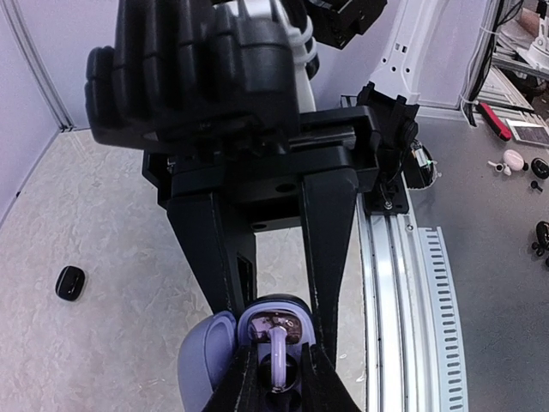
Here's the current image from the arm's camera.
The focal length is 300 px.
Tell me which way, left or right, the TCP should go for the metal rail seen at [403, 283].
right
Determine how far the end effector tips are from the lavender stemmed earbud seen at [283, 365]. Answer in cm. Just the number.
1.4
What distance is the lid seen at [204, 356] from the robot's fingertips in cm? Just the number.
2.6
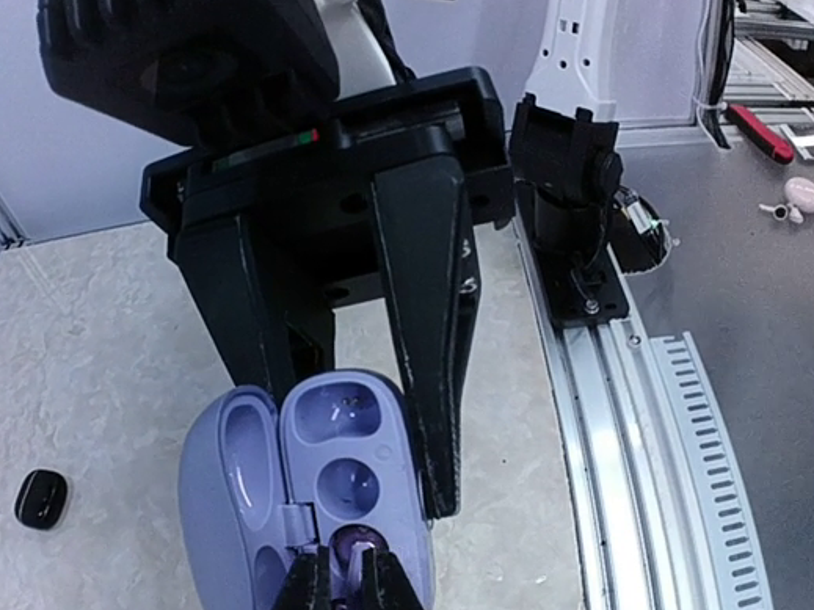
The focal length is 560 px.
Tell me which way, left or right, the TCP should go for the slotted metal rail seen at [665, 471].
right
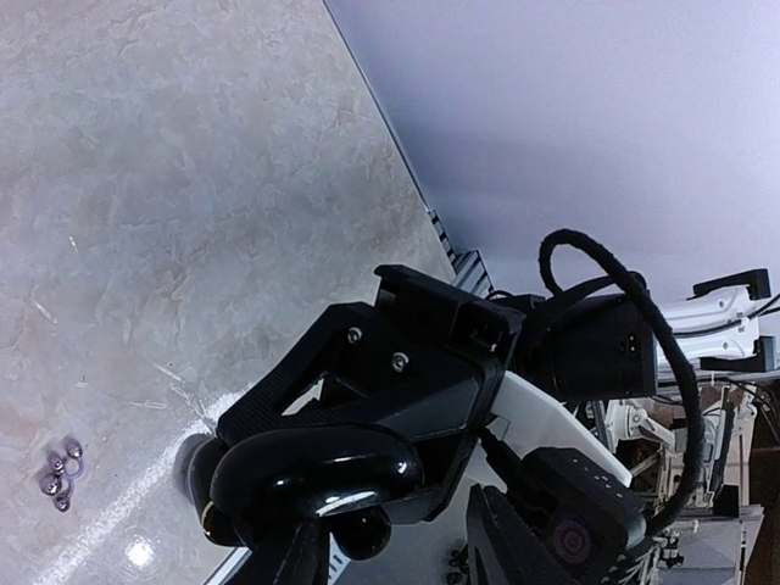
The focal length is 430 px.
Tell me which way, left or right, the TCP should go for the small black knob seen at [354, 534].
left
